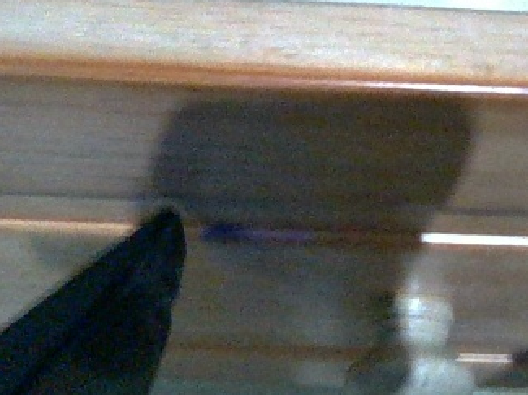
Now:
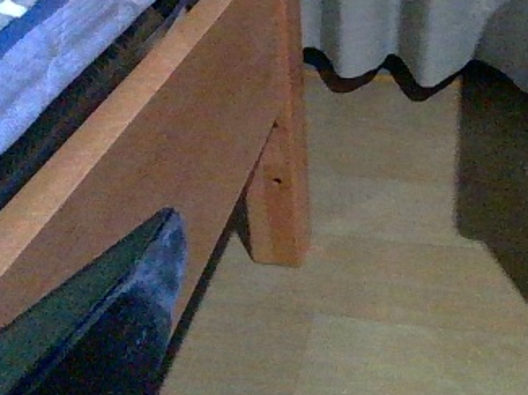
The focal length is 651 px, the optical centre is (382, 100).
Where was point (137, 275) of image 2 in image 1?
on the gripper
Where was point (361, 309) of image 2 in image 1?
hidden
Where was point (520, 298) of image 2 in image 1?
hidden
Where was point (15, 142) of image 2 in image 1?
out of view
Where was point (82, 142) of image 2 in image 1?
out of view
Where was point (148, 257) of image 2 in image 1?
on the gripper
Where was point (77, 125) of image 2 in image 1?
out of view
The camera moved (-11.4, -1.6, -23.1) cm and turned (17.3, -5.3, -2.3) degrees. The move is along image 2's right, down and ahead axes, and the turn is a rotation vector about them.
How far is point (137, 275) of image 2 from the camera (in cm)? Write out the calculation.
Match in image 1: it moves with the camera, so can't triangulate
Depth ≈ 8.4 cm
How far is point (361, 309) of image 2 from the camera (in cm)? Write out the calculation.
Match in image 1: hidden, so can't triangulate
Depth ≈ 71.5 cm
